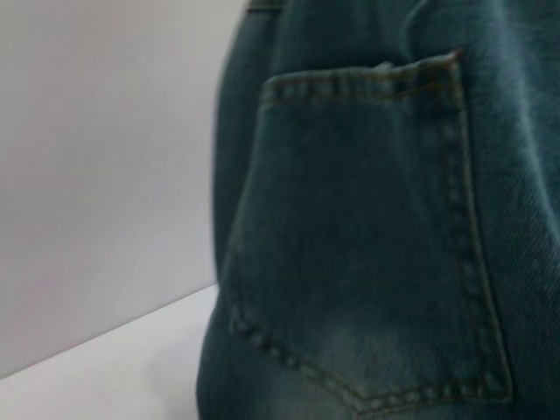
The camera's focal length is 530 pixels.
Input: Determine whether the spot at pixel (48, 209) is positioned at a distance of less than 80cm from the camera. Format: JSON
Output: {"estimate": true}
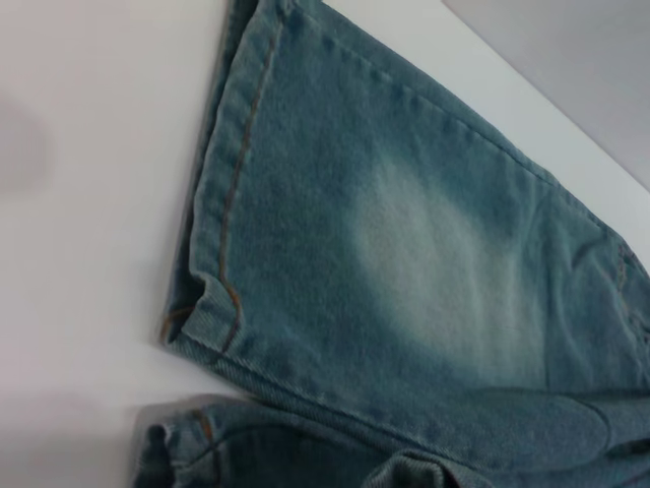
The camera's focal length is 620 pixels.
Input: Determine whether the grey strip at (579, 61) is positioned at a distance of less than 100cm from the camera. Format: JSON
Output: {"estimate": true}
